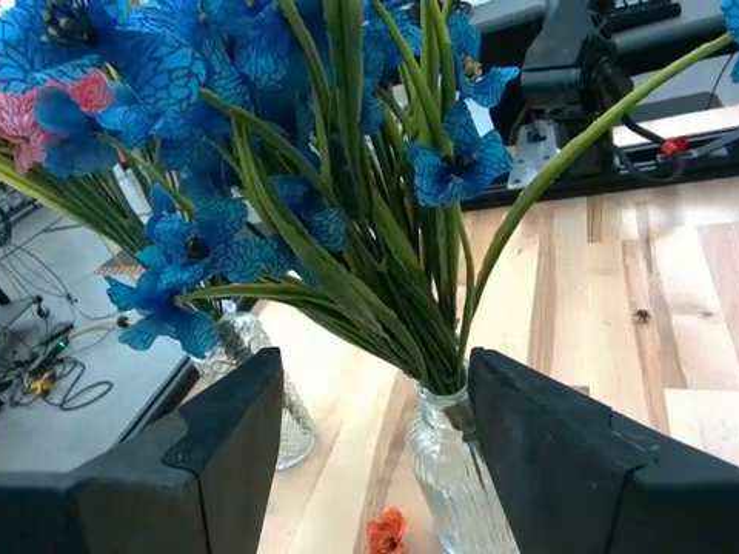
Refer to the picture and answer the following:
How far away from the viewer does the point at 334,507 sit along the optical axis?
0.333 meters

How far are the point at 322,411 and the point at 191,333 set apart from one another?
0.277m

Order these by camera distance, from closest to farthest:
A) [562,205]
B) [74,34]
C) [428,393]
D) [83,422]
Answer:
[74,34], [428,393], [562,205], [83,422]

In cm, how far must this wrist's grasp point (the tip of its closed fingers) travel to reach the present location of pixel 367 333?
7.8

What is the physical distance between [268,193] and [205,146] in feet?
0.070

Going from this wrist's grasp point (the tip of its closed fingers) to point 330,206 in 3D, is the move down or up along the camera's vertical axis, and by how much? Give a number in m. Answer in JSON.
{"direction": "up", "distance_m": 0.040}

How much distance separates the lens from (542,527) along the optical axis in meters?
0.078

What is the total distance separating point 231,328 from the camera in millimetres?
329

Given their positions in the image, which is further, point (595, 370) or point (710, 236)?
point (710, 236)

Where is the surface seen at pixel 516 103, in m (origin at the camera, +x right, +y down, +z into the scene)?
(0.214, -0.255, 0.751)

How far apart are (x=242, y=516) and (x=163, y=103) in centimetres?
7.5

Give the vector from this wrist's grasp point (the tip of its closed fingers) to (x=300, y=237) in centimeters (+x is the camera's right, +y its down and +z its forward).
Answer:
(-2.2, -3.1, 3.2)

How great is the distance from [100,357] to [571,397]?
107.63 inches

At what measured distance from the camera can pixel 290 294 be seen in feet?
0.544

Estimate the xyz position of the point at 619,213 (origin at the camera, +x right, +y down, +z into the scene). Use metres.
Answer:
(0.251, -0.064, 0.521)

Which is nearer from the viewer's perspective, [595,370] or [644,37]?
[595,370]

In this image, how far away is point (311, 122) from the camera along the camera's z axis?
125 mm

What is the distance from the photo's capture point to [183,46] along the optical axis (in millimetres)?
91

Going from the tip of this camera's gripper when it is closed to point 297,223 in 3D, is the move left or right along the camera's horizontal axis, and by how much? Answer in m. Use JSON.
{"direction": "left", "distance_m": 0.022}

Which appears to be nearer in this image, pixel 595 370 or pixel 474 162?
pixel 474 162

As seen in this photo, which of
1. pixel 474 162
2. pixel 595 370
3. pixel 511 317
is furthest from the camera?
pixel 511 317

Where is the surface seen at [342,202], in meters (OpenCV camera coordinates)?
(-0.008, -0.022, 0.145)

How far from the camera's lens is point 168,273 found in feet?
0.474

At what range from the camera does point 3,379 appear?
2503mm

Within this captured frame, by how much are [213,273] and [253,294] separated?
1.6cm

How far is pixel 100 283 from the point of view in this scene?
3164mm

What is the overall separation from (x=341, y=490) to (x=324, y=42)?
0.305m
